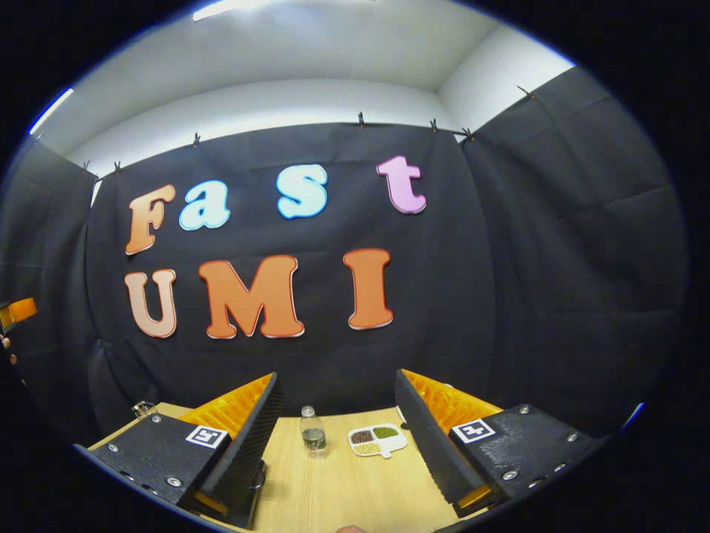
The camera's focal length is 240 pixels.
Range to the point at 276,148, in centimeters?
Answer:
Approx. 82.7 centimeters.
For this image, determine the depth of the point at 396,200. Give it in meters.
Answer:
Approx. 0.878 meters.
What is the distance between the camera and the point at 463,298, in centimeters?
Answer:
Approx. 85.1 centimeters.
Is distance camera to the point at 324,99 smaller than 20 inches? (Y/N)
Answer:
N.
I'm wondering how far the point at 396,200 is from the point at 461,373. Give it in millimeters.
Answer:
Approx. 827 millimeters.
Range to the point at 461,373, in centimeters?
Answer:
Approx. 80.4 centimeters.
